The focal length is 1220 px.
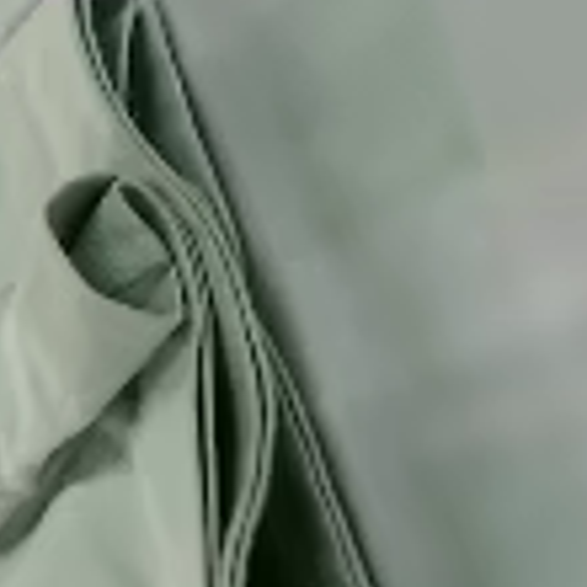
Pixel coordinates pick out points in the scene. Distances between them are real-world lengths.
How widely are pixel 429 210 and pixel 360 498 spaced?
6.0 cm

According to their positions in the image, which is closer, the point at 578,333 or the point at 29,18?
the point at 578,333

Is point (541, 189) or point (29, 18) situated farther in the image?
point (29, 18)

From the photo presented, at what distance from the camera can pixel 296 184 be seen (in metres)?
0.226

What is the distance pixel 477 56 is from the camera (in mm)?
191

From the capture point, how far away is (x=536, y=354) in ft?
0.633

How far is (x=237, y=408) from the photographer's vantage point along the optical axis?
23.3 centimetres

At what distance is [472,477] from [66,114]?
112 mm

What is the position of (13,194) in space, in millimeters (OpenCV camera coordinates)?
(-63, -22, 283)

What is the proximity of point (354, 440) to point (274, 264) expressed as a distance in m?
0.037

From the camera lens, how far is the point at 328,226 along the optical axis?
0.730ft

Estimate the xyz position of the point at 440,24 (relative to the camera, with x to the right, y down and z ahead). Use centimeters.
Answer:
(2.3, -4.1, 19.5)

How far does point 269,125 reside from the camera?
0.750ft

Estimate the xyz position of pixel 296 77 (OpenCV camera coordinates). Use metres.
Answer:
(0.001, -0.037, 0.221)

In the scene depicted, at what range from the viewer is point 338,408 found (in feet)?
0.754

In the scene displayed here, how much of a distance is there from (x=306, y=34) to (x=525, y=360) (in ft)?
0.225

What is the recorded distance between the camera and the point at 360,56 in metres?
0.209

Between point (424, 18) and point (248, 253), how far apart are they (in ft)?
0.205

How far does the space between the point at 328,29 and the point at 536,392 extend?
0.071 meters

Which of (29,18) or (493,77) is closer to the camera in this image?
(493,77)

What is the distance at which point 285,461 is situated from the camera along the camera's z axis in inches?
9.22
